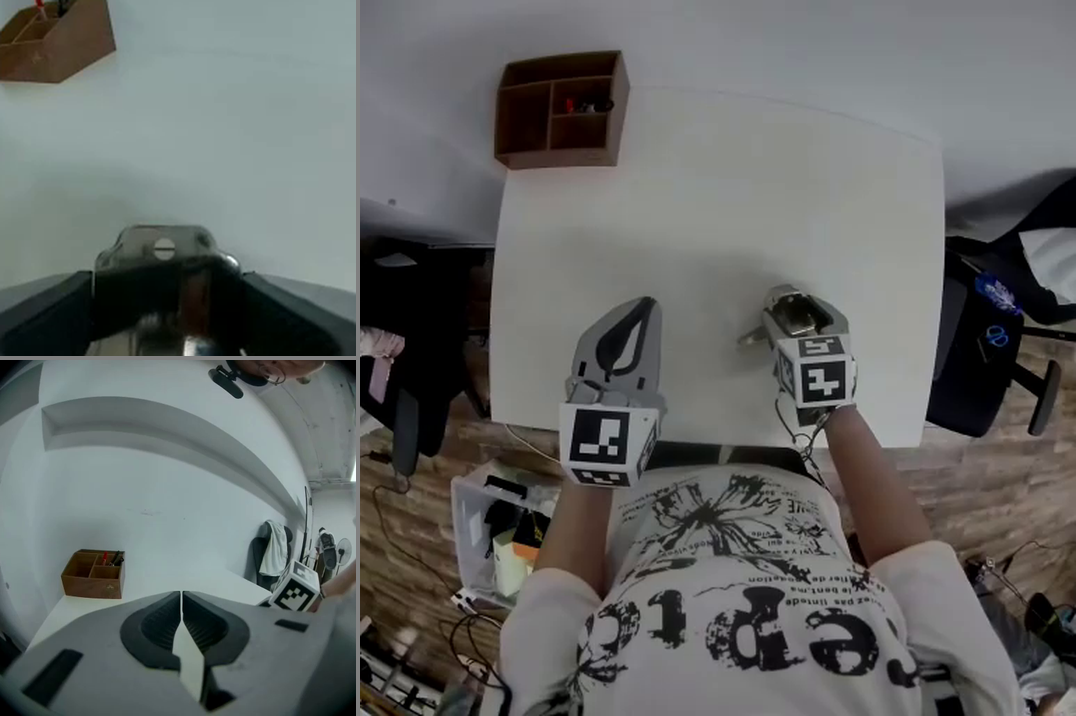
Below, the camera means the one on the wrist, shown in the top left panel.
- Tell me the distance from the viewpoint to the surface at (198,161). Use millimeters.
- Approximately 222 mm
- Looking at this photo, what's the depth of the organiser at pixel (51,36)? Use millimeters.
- Approximately 297 mm
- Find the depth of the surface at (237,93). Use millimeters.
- Approximately 294 mm
